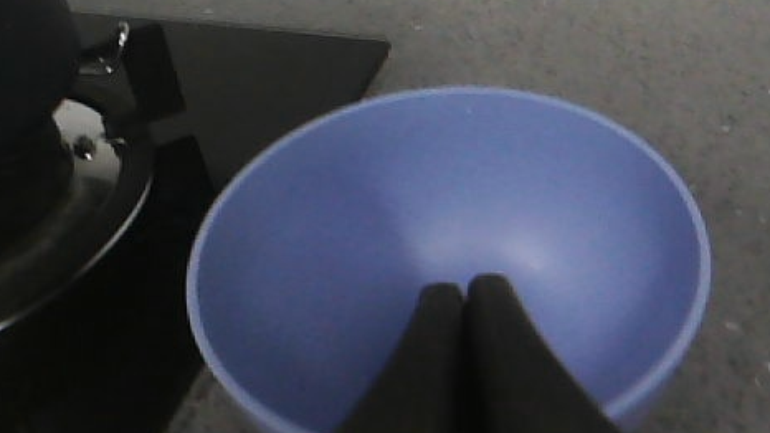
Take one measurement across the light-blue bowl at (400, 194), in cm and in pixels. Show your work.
Actual size ≈ 14.5 cm
Edges: (188, 291), (707, 242)
Apparent size = √((707 - 188)² + (291 - 242)²) = 521 px
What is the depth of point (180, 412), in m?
0.28
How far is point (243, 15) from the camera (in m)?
0.49
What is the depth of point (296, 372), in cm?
24.3
